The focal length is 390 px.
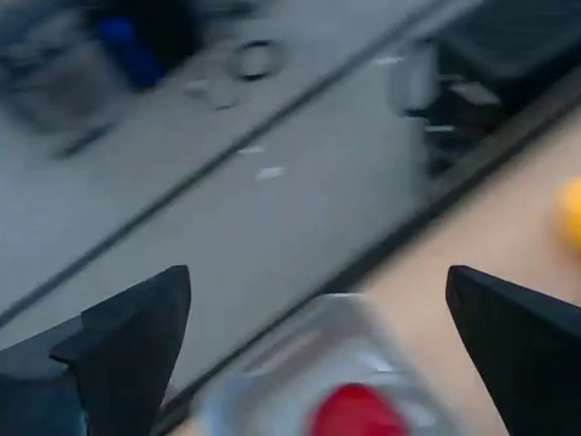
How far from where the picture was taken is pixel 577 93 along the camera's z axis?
371 mm

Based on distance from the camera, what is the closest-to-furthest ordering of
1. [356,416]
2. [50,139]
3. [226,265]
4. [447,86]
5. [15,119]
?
[356,416]
[447,86]
[226,265]
[50,139]
[15,119]

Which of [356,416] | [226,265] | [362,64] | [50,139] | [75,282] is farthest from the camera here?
[50,139]

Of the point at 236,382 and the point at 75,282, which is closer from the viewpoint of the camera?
the point at 236,382

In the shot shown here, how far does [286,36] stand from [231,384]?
2.101 meters

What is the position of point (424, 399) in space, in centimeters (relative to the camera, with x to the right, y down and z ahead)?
(9.9, 13.5, 29.0)

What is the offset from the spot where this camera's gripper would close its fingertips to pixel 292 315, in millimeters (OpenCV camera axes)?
(-7, 64, 228)

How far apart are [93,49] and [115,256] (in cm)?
172.6

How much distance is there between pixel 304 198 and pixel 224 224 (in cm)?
33.2

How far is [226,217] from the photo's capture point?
1558 millimetres

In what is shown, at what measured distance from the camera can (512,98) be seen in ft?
2.598

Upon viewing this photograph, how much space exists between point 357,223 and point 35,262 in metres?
1.452

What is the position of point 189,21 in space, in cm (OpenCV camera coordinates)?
(-54.9, -106.7, 211.6)

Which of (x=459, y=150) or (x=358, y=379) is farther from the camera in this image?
(x=459, y=150)

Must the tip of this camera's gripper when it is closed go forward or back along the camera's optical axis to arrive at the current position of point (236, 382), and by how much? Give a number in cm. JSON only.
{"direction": "forward", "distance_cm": 16.1}

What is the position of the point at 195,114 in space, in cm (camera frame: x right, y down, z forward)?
(-47.6, -51.7, 195.5)

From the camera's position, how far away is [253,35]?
2.170 metres

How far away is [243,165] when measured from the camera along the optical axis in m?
1.679

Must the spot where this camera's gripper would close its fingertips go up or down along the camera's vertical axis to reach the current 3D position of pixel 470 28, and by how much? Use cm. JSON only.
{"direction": "up", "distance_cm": 43.8}

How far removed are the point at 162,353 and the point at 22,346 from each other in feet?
0.097

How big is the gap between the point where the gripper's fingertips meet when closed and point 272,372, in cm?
20.5

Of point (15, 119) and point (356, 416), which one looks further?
point (15, 119)

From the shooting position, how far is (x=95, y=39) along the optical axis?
1.987 meters

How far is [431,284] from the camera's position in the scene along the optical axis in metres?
0.334

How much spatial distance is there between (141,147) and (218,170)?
519mm

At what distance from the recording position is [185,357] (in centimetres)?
129.5

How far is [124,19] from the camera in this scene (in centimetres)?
192.2
